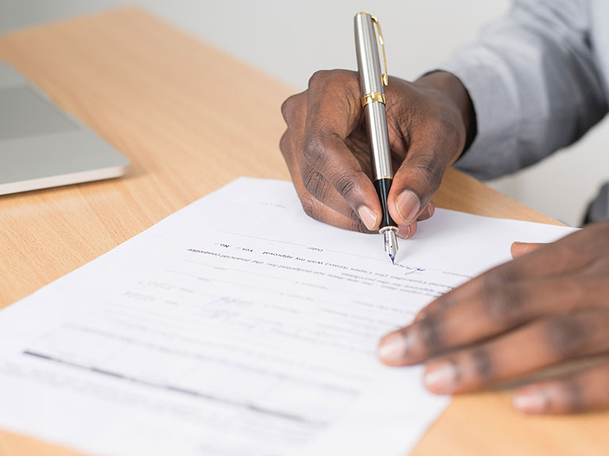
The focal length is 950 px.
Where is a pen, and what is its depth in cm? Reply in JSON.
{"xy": [375, 116], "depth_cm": 48.9}
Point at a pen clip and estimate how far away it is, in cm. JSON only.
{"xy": [382, 49], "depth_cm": 52.3}
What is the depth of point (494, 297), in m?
0.379
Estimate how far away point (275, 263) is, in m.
0.451
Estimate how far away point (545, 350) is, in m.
0.366
